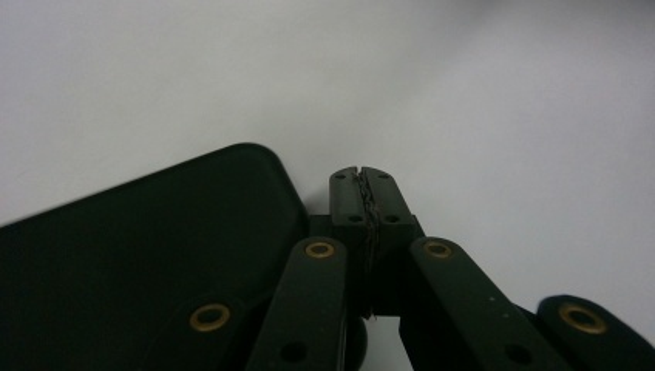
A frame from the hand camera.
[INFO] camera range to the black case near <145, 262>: 9.0 cm
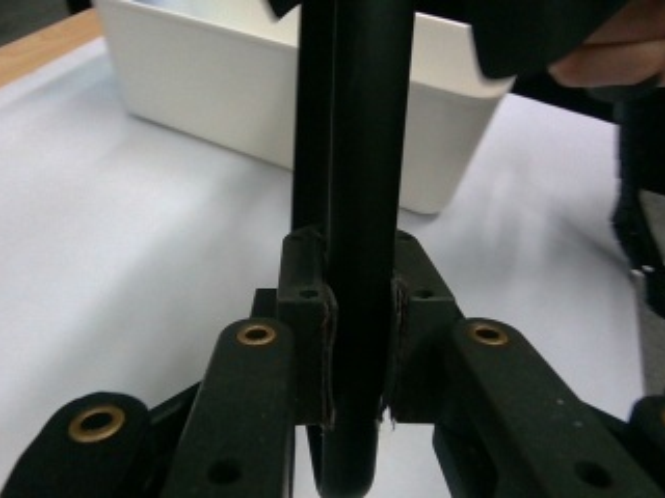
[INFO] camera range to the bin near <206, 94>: 30.2 cm
